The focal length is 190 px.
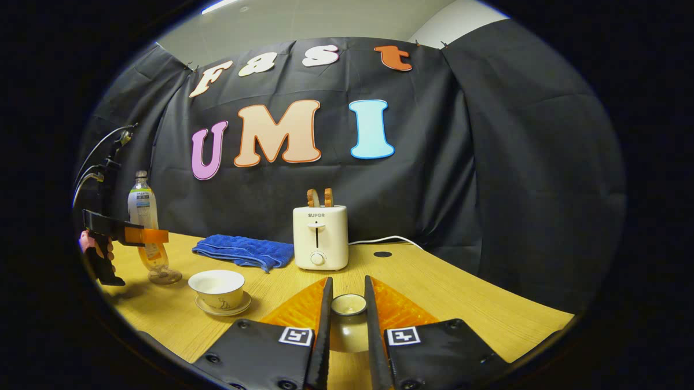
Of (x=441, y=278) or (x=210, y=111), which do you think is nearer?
(x=441, y=278)

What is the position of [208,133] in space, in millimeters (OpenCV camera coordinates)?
(-765, -384, 760)

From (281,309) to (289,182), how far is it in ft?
2.350

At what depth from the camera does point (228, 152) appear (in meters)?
0.749

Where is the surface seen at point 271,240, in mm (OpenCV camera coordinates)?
(-345, 232, 772)

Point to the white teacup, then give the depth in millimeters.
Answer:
[216, 282], 216 millimeters

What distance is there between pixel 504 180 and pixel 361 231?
604 mm

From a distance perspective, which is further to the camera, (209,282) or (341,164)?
(341,164)

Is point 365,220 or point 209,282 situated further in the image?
point 365,220

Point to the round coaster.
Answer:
[165, 275]

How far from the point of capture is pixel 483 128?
0.565m

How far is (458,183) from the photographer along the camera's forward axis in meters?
0.662

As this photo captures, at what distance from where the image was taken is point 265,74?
0.752 metres

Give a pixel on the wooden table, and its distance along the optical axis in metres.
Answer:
[443,299], 0.244 metres

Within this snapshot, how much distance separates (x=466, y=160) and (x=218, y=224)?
1203 millimetres

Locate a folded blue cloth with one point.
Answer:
(243, 250)

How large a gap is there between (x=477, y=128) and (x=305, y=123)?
0.743 m

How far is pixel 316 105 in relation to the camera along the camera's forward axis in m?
0.747

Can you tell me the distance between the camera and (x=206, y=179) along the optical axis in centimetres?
75.9

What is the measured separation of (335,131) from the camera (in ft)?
2.495

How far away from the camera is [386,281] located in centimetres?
35.8

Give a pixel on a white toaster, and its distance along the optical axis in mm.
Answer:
(320,238), 426 mm

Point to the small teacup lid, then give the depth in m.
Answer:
(349, 306), 0.105 m
